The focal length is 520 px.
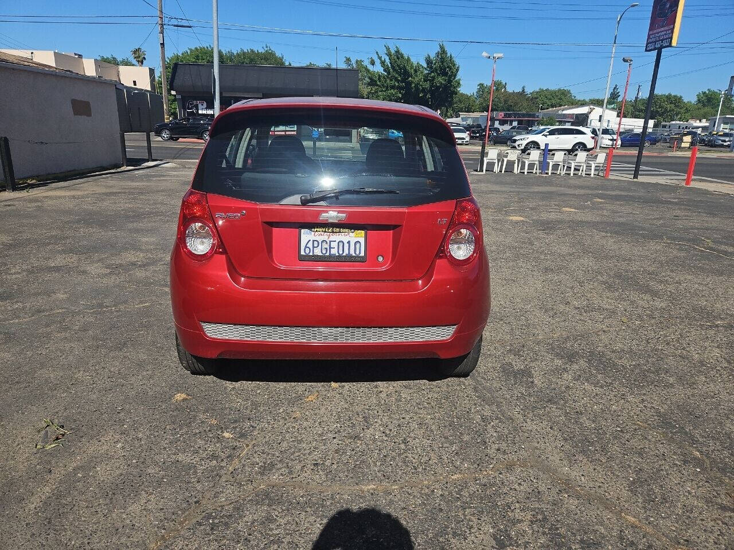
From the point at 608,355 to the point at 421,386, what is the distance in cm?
157

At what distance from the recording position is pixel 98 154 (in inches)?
617

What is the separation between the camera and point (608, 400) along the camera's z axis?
327 centimetres

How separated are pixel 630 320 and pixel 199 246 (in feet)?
12.4

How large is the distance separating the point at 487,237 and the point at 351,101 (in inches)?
206

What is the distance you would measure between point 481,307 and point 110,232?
6346 millimetres

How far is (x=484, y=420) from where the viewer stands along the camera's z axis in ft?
9.84

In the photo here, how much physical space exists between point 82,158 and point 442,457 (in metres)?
15.3

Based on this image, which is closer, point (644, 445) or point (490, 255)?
point (644, 445)

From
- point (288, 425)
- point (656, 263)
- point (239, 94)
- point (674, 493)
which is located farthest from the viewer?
point (239, 94)

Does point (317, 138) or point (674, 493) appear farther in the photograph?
point (317, 138)

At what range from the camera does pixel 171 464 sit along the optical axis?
8.32 ft

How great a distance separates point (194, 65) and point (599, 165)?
113ft

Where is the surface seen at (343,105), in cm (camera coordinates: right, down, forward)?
(-13, -98, 303)

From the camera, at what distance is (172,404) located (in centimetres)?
307

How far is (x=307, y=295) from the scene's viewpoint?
274 centimetres

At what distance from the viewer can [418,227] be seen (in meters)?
2.80

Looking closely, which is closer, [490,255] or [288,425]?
[288,425]

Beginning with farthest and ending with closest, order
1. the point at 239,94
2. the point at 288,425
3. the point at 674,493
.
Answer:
the point at 239,94, the point at 288,425, the point at 674,493

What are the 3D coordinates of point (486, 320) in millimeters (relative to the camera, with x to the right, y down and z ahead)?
(703, 268, 3084)

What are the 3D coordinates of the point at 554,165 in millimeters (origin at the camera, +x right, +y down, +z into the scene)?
(8698, -5086, 24297)

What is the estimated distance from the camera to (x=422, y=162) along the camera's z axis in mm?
3010

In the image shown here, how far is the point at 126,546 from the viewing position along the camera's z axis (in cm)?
205
